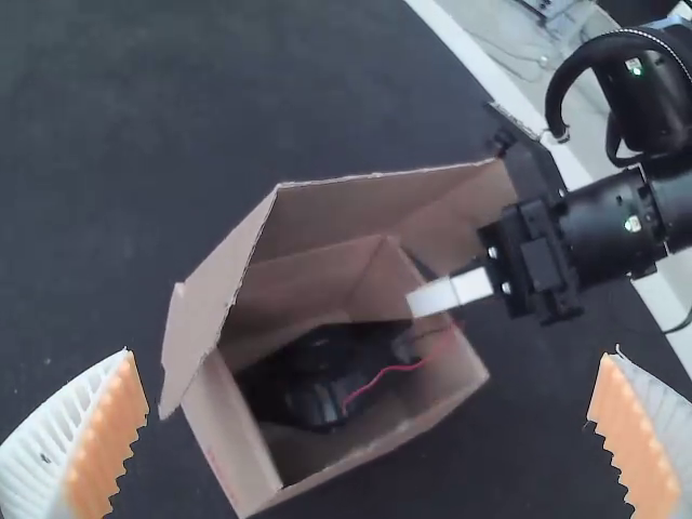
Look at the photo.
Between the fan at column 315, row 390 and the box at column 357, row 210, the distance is 11.5 centimetres.
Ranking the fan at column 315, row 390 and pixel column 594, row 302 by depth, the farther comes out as pixel column 594, row 302.
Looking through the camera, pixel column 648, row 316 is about 74.8 centimetres away.
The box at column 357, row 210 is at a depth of 31.9 centimetres.
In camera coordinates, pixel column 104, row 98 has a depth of 52.2 centimetres.
